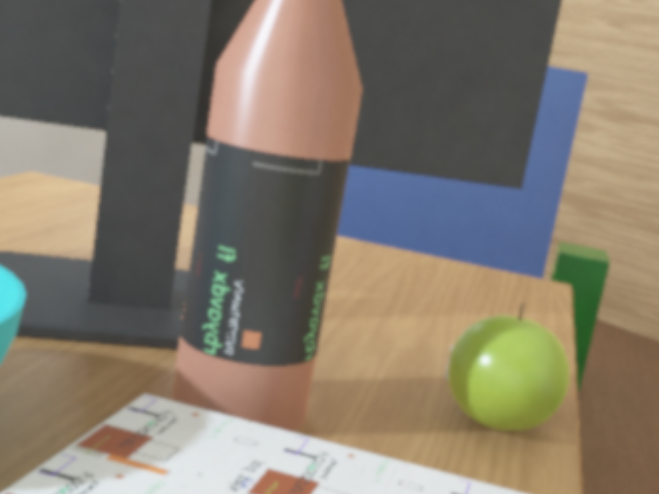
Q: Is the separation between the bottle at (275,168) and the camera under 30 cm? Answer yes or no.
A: no
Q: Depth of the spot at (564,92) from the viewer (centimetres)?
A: roughly 198.8 cm
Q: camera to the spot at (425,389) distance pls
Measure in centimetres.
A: roughly 64.3 cm
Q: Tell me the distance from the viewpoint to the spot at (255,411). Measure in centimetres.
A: roughly 52.3 cm
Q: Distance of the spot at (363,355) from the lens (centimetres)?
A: roughly 69.1 cm
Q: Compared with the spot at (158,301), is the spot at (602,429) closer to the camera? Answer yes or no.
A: no
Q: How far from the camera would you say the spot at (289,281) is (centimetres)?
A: roughly 51.0 cm
